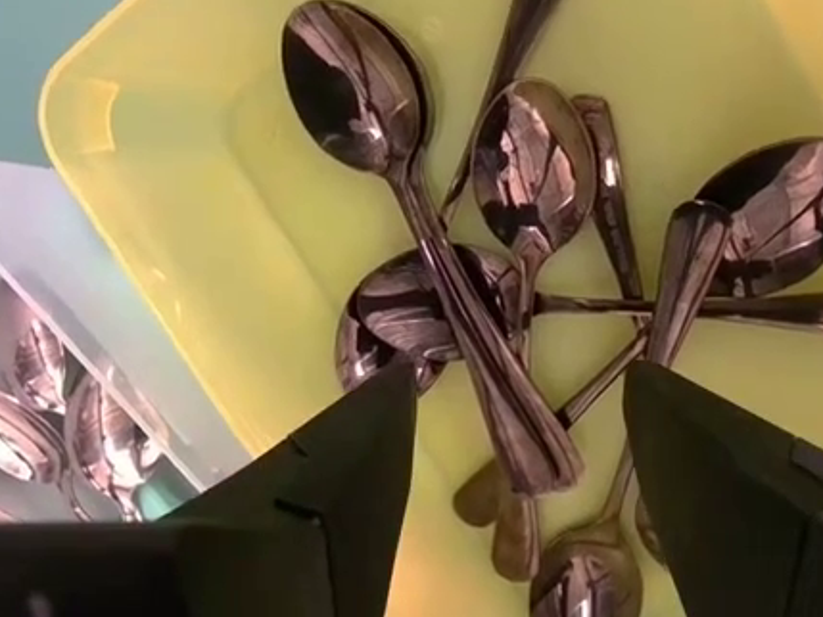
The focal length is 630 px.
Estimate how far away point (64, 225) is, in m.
0.205
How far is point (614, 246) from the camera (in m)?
0.190
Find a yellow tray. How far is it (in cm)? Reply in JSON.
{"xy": [751, 45], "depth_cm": 17.5}
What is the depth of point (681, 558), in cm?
8.7
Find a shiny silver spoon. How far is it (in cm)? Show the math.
Position in the image: (0, 426)
Edge pixels: (2, 470), (41, 418)
Apparent size = √((41 − 2)² + (470 − 418)²) = 65 px
Real size ≈ 2.7 cm
Depth = focal length × real size ÷ apparent size = 630 × 2.7 ÷ 65 = 26.2 cm
